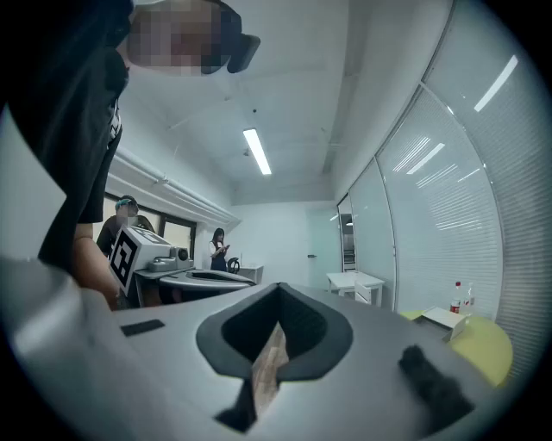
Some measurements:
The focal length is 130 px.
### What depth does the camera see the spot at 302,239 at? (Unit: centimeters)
350.0 centimeters.

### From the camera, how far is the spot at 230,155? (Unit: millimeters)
2984 millimeters.

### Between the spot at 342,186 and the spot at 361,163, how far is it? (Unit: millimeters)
1058 millimeters.

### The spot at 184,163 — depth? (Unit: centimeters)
217.0 centimeters.

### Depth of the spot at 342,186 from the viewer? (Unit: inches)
115.0 inches.

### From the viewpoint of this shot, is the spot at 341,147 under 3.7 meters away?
Yes.

